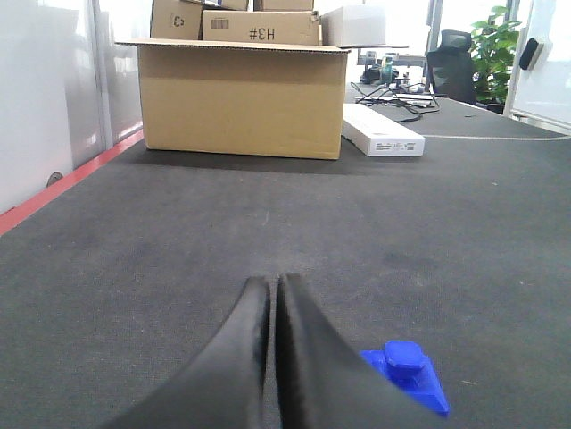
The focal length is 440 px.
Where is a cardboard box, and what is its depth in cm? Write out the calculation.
Location: (223, 26)
Endpoints: (202, 26), (317, 28)
Span in pixels = √((317 - 202)² + (28 - 26)²) = 115 px
Actual span ≈ 24.1 cm
Distance = focal length × actual span / span in pixels = 440 × 24.1 / 115 = 92.2 cm
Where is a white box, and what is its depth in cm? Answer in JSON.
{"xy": [379, 138], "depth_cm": 103.7}
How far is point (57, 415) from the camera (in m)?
0.308
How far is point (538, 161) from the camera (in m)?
1.056
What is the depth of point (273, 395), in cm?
30.3
